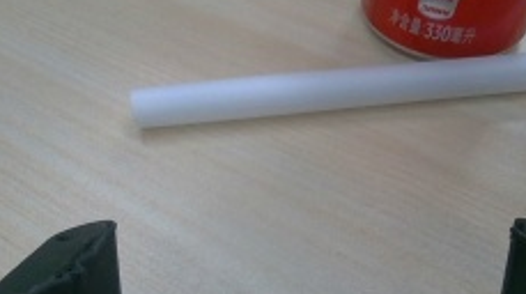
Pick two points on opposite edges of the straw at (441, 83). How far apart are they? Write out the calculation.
Actual span ≈ 1.1 cm
Opposite edges: (440, 61), (443, 98)
Span in pixels = √((443 - 440)² + (98 - 61)²) = 37 px
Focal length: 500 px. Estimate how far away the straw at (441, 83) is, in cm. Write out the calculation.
Depth = focal length · actual span / span in pixels = 500 · 1.1 / 37 = 14.9 cm
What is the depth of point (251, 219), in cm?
13.4
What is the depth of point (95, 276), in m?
0.080
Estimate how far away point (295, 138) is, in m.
0.149
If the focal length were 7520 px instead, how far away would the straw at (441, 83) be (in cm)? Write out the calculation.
Depth = focal length · actual span / span in pixels = 7520 · 1.1 / 37 = 223.6 cm
